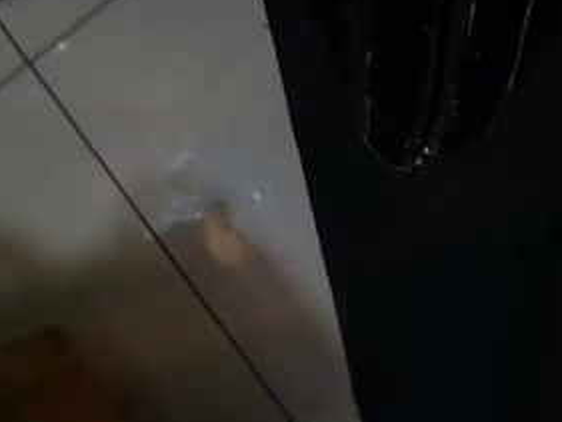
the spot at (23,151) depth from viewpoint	694 mm.
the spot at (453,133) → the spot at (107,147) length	614 mm.
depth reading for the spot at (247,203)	679 mm.
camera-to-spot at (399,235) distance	666 mm.
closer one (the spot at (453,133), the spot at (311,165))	The spot at (453,133).
